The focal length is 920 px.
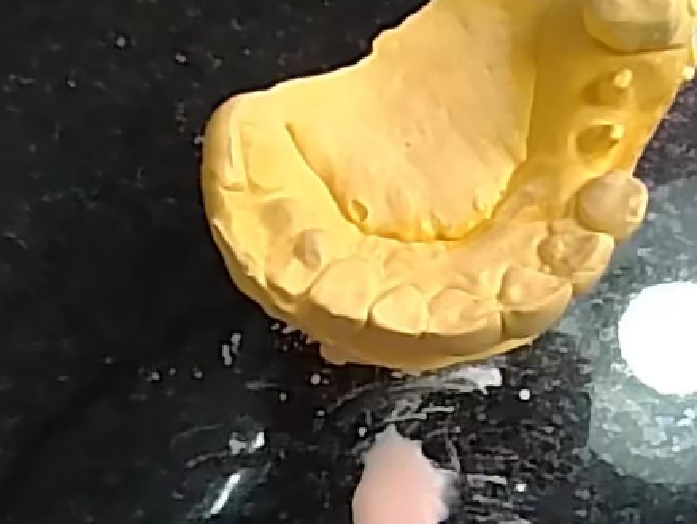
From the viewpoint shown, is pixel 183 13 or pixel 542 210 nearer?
pixel 542 210

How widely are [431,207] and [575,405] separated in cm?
4.1

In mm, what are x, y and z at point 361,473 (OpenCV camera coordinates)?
(2, 32, 137)

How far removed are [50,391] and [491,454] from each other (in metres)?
0.066

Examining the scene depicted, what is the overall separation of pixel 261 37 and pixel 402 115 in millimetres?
31

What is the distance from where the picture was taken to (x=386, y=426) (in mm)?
138

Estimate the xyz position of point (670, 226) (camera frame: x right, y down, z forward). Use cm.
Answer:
(5.2, -0.6, 14.4)

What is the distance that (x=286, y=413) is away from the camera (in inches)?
5.43

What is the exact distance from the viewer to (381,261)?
0.117 metres

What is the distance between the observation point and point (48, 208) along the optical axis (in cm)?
14.2

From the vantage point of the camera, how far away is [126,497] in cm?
13.6

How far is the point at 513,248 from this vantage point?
11.5 centimetres

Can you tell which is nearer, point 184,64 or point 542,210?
point 542,210

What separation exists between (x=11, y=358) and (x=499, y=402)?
0.072 metres

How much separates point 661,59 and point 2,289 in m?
0.099

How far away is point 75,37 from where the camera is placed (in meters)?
0.146

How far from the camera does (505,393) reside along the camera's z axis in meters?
0.139

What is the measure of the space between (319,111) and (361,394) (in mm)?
42

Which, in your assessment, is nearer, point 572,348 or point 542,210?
point 542,210

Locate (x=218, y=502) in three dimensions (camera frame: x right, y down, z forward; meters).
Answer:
(-0.019, 0.035, 0.136)

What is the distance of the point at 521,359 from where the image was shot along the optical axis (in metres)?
0.140
